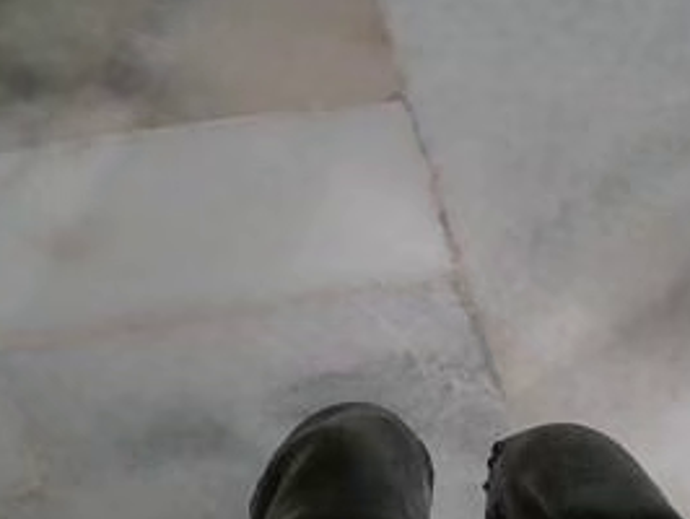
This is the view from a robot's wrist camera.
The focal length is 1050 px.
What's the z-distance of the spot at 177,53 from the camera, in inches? I'd say 27.0 in.
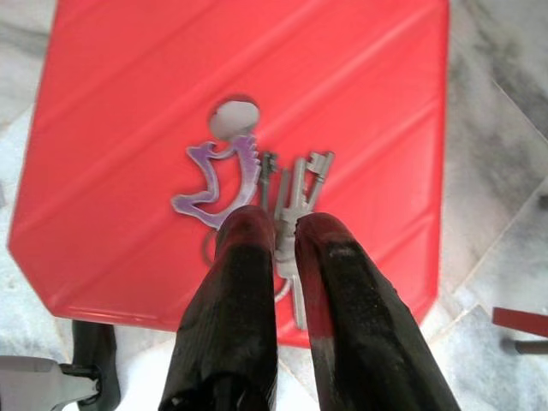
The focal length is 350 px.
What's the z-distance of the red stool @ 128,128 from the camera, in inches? I'd say 8.5 in.
